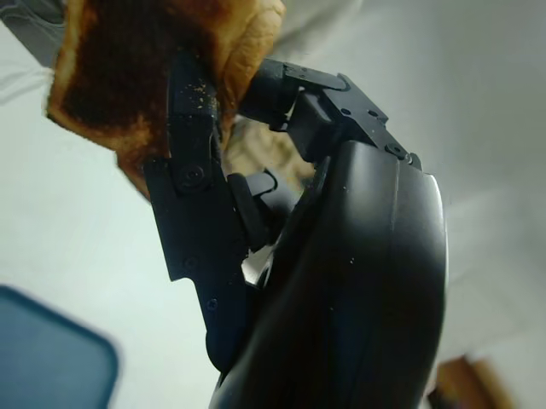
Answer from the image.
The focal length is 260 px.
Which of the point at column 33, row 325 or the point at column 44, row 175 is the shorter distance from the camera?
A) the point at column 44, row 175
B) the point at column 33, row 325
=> B)
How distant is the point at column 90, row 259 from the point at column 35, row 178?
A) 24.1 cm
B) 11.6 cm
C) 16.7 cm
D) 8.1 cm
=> B)
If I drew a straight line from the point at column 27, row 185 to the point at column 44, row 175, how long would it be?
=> 2.6 cm.
